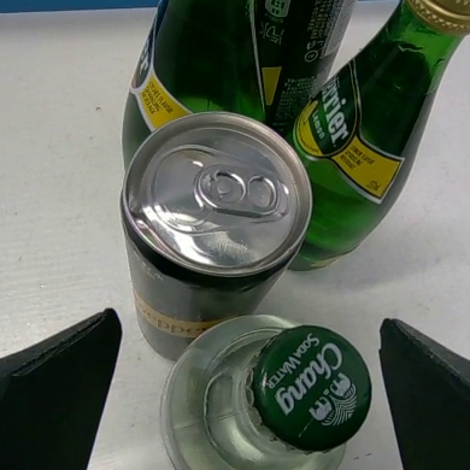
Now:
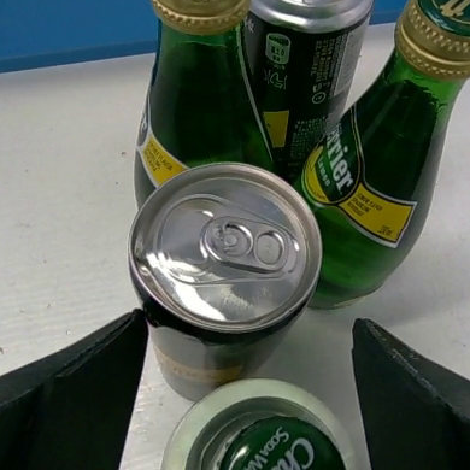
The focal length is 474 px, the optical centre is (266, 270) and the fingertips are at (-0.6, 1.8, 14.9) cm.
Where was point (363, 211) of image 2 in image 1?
[355, 164]
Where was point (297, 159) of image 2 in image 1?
[282, 119]
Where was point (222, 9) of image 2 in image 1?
out of view
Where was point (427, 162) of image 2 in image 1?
[419, 119]
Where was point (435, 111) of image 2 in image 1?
[432, 67]
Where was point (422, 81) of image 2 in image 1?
[425, 34]
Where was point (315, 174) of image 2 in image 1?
[308, 127]
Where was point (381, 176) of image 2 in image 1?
[375, 130]
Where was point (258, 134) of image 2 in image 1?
[256, 84]
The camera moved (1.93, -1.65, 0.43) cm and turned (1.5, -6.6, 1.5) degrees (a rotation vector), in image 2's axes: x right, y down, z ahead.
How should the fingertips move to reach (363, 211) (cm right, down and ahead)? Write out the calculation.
Same point in image 1: (355, 164)
Lens distortion: small
Corrected for the turn = (355, 164) rotated by (-1.5, 6.6, -1.5) degrees = (410, 171)
Shift in x = 410 - 363 = 47 px
Pixels from centre = 410 - 266 = 144 px
Depth = (focal length × move right - pixels from centre × move ahead) / shift = (474 × 1.93 - 144 × 0.43) / 47 = (914.82 - 61.92) / 47 = 852.9 / 47 = 18.1 cm
Right of the camera = (x - centre x) × depth / focal length = (363 - 266) × 18.1 / 474 = 3.7 cm
Down from the camera = (y - centre y) × depth / focal length = (211 - 270) × 18.1 / 474 = -2.3 cm
Offset = (right, down, depth) - fingertips = (3.7, -2.3, 18.1) - (-0.6, 1.8, 14.9) = (4.3, -4.1, 3.2) cm
Between the fingers? no
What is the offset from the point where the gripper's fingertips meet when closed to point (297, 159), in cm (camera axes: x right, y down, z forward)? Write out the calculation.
Same point in image 1: (282, 119)
Lens distortion: small
Corrected for the turn = (282, 119) rotated by (-1.5, 6.6, -1.5) degrees = (333, 130)
Shift in x = 333 - 297 = 36 px
Pixels from centre = 333 - 266 = 67 px
Depth = (focal length × move right - pixels from centre × move ahead) / shift = (474 × 1.93 - 67 × 0.43) / 36 = (914.82 - 28.81) / 36 = 886.01 / 36 = 24.6 cm
Right of the camera = (x - centre x) × depth / focal length = (297 - 266) × 24.6 / 474 = 1.6 cm
Down from the camera = (y - centre y) × depth / focal length = (159 - 270) × 24.6 / 474 = -5.8 cm
Offset = (right, down, depth) - fingertips = (1.6, -5.8, 24.6) - (-0.6, 1.8, 14.9) = (2.2, -7.6, 9.7) cm
Between the fingers? no
